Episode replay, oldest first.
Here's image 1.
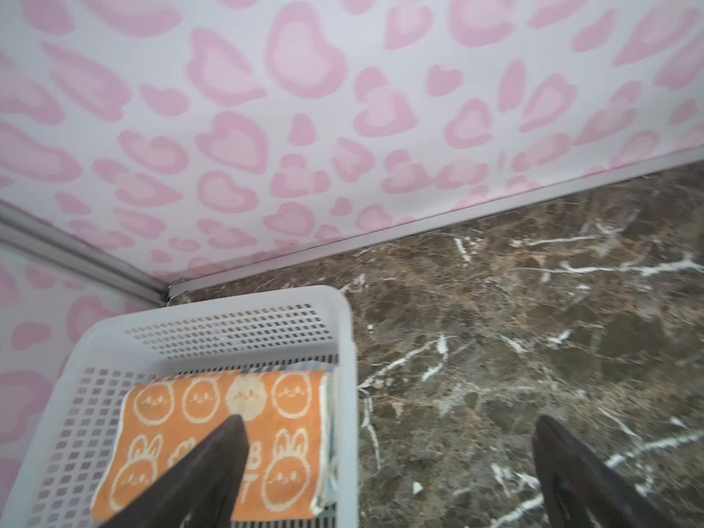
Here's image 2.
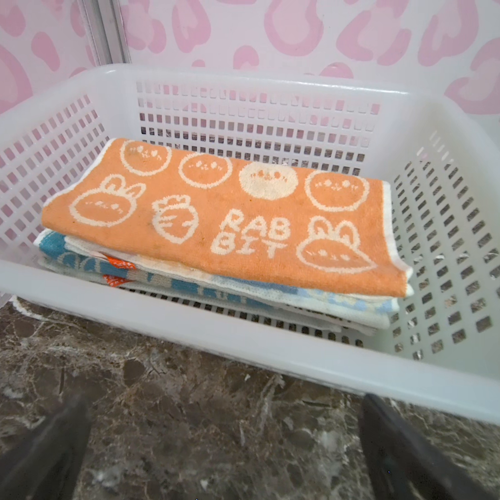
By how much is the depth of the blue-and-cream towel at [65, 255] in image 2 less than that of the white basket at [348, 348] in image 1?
63 millimeters
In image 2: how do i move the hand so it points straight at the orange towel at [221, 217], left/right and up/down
Right: 3 millimeters, up: 10 millimeters
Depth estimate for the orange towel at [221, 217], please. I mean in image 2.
222 millimeters
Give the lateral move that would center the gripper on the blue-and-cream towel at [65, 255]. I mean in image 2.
Left: 120 millimeters
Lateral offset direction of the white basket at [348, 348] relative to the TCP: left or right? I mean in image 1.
Left
